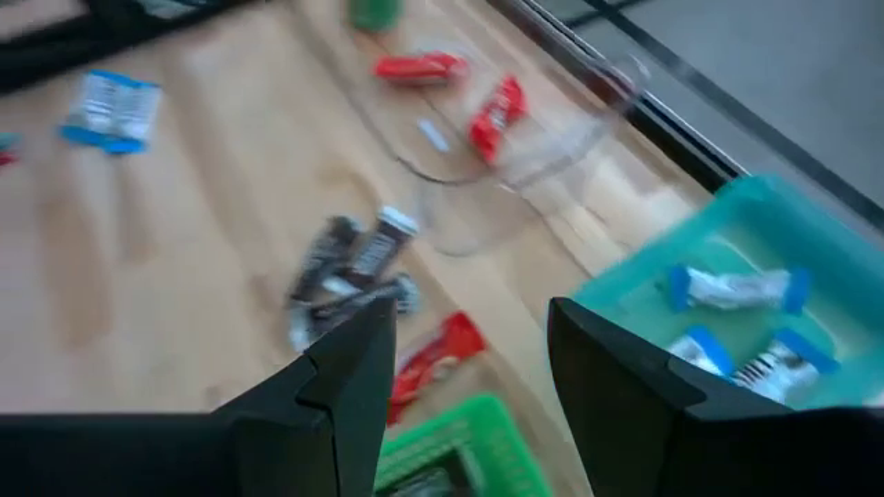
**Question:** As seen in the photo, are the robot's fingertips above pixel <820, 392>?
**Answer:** yes

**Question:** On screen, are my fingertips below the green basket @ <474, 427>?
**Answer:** no

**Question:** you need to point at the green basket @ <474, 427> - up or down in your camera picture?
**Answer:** down

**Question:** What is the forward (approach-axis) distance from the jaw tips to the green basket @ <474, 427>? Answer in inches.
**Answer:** 4.1

